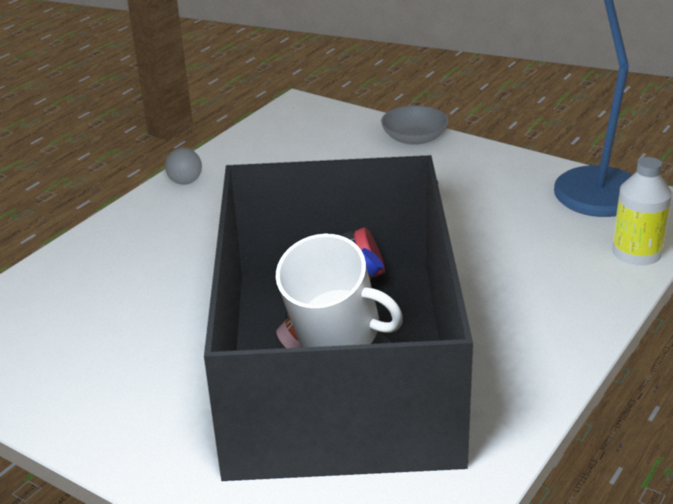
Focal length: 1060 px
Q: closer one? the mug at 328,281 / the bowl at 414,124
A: mug
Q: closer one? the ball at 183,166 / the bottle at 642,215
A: bottle
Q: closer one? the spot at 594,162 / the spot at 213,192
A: spot at 213,192
